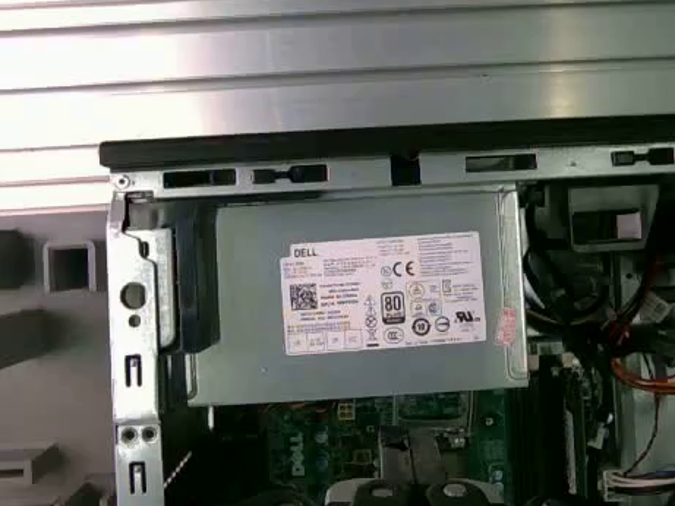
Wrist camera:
In this photo, of the spot at pixel (239,275) and the spot at pixel (535,225), the more distant one is the spot at pixel (535,225).
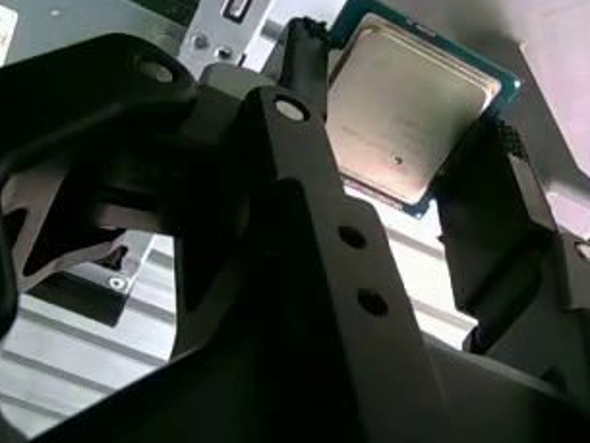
In this photo, of the spot at pixel (438,418) and the spot at pixel (39,265), the more distant one is the spot at pixel (39,265).
